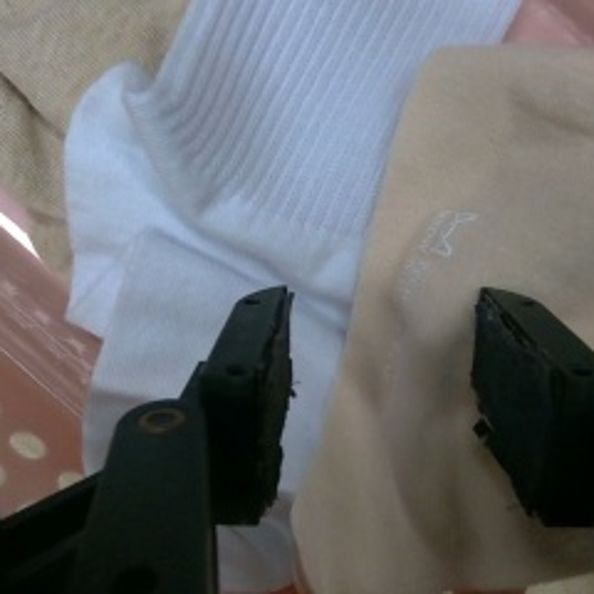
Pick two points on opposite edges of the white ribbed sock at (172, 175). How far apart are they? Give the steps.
Physical span ≈ 7.0 cm
Edges: (70, 129), (358, 260)
Span in the image = √((358 - 70)² + (260 - 129)²) = 316 px
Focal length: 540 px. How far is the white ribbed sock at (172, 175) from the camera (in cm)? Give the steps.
Depth = focal length × physical span / span in the image = 540 × 7.0 / 316 = 12.0 cm
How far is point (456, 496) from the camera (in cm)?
10.4
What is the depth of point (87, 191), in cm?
12.2
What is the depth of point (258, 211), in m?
0.121
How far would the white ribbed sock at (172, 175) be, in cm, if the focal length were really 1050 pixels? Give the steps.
Depth = focal length × physical span / span in the image = 1050 × 7.0 / 316 = 23.3 cm
